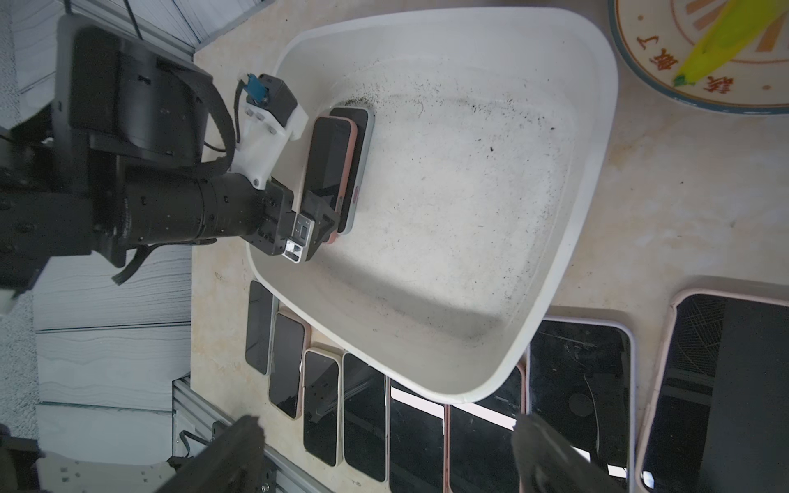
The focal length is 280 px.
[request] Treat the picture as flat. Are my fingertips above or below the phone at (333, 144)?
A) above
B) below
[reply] B
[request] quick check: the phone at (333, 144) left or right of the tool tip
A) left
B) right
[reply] A
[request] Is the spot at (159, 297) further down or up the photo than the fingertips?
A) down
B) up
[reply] B
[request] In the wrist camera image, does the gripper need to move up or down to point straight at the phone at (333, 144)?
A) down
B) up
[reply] B
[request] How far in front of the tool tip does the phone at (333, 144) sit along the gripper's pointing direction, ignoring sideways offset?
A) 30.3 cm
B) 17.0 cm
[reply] A
